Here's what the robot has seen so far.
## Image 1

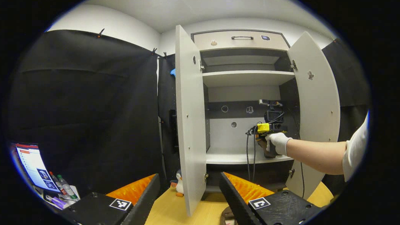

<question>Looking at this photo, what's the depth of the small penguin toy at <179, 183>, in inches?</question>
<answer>27.6</answer>
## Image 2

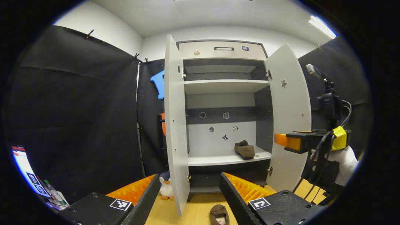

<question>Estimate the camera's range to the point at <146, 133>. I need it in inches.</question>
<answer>46.9</answer>
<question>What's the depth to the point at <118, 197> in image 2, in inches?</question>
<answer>2.6</answer>
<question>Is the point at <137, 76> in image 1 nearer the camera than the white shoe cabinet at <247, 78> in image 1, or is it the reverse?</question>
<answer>white shoe cabinet at <247, 78> in image 1</answer>
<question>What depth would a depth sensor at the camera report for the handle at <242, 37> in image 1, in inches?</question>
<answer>19.7</answer>
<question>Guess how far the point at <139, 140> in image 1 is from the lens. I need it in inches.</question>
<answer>38.4</answer>
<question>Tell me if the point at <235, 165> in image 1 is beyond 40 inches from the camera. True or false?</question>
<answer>false</answer>
